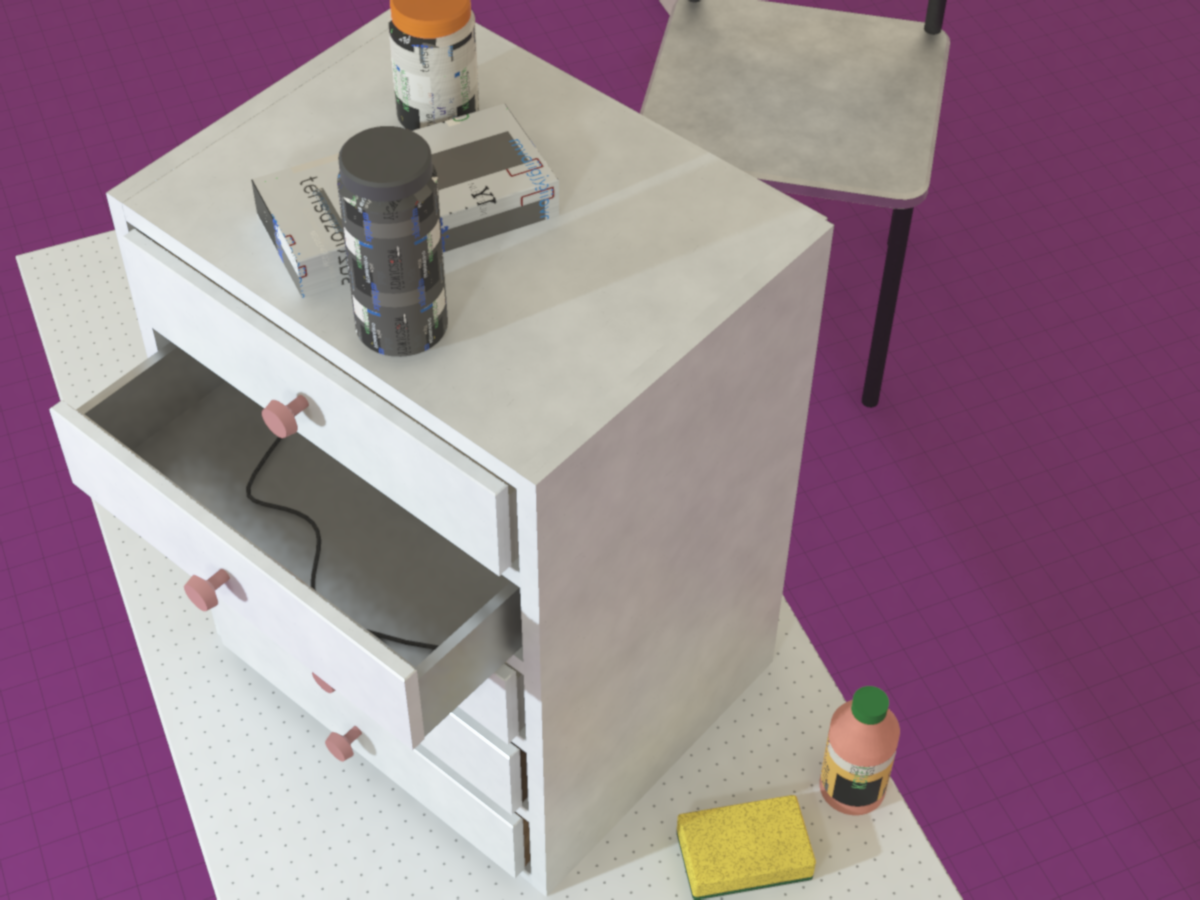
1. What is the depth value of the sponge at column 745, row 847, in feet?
The distance between the lens and the sponge at column 745, row 847 is 5.2 feet.
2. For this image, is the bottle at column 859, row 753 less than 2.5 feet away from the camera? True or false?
False
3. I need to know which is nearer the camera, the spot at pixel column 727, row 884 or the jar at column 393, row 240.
Of the jar at column 393, row 240 and the spot at pixel column 727, row 884, the one nearer the lens is the jar at column 393, row 240.
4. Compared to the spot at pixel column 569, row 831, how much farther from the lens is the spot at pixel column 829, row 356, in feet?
Measured from the camera, the spot at pixel column 829, row 356 sits behind the spot at pixel column 569, row 831 by 5.2 feet.
